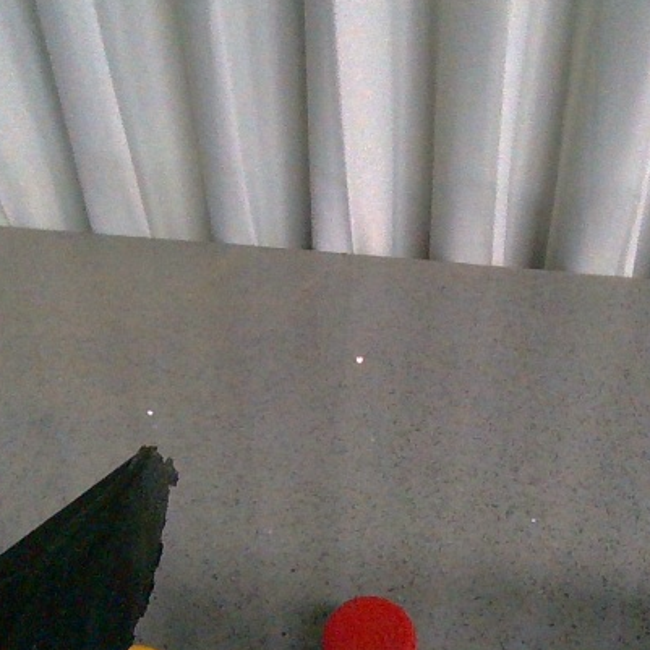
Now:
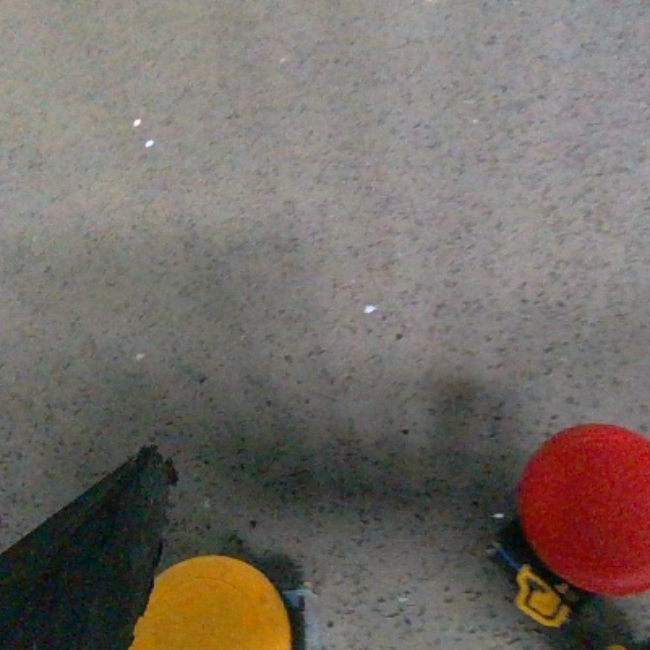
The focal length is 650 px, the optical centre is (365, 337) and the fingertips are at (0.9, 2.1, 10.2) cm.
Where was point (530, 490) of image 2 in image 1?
[329, 634]
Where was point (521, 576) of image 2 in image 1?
out of view
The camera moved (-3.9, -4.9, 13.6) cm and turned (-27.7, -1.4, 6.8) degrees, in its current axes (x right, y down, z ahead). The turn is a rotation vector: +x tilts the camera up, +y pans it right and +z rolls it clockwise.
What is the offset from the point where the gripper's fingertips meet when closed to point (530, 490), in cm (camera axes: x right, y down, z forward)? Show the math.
In image 1: (329, 634)
Lens distortion: small
Without the rotation = (329, 634) rotated by (27.7, 1.4, -6.8) degrees = (362, 303)
Parallax in y = 303 - 490 = -187 px
Pixels from centre = 303 - 337 = -34 px
Depth = (focal length * move down - pixels from centre * move ahead) / parallax = (650 * (-4.9) - (-34) * 13.6) / (-187) = (-3185 - (-462.4)) / (-187) = -2722.6 / (-187) = 14.6 cm
Right of the camera = (x - centre x) * depth / focal length = (530 - 365) * 14.6 / 650 = 3.7 cm
Down from the camera = (y - centre y) * depth / focal length = (490 - 337) * 14.6 / 650 = 3.4 cm
Offset = (right, down, depth) - fingertips = (3.7, 3.4, 14.6) - (0.9, 2.1, 10.2) = (2.8, 1.3, 4.4) cm
Would the fingertips close on that exact spot? no
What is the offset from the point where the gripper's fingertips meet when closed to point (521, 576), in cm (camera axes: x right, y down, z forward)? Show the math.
In image 1: out of view, so can't triangulate
Depth ~ 17.3 cm
Right of the camera = (x - centre x) * depth / focal length = (521 - 365) * 17.3 / 650 = 4.2 cm
Down from the camera = (y - centre y) * depth / focal length = (576 - 337) * 17.3 / 650 = 6.4 cm
Offset = (right, down, depth) - fingertips = (4.2, 6.4, 17.3) - (0.9, 2.1, 10.2) = (3.3, 4.3, 7.1) cm
Would the fingertips close on that exact spot? no
